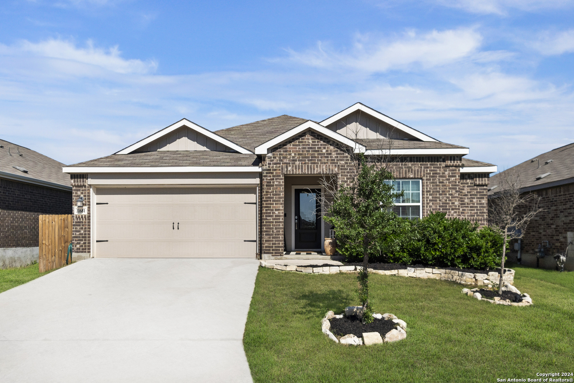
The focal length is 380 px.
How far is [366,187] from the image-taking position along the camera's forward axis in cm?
602

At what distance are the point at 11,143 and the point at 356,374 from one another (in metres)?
18.9

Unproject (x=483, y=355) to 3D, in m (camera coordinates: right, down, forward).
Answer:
(2.59, 2.16, 4.98)

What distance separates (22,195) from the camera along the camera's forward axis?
13609 millimetres

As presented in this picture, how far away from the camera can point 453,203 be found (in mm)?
12117

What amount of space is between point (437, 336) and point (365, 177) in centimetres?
262

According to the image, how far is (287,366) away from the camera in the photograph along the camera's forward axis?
471 cm

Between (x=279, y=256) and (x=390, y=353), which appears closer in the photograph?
(x=390, y=353)

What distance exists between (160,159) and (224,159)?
7.22 ft

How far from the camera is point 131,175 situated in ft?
39.7

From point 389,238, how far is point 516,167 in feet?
50.1

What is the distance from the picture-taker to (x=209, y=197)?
12.2 m

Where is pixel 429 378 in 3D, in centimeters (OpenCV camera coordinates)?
(165, 216, 436)

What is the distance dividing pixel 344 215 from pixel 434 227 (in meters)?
5.42

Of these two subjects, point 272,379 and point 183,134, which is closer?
point 272,379

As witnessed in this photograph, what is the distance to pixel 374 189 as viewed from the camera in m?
5.97

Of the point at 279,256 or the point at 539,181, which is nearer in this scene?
the point at 279,256

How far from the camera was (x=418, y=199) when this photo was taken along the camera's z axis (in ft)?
39.8

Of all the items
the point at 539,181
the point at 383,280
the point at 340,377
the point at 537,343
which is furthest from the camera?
the point at 539,181

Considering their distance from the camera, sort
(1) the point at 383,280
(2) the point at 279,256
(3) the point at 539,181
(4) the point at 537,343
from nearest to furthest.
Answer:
(4) the point at 537,343
(1) the point at 383,280
(2) the point at 279,256
(3) the point at 539,181

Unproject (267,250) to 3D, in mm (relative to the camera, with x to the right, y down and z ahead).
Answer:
(-610, 1841, 11703)

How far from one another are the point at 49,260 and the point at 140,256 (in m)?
2.47

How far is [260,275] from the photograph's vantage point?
32.3 ft
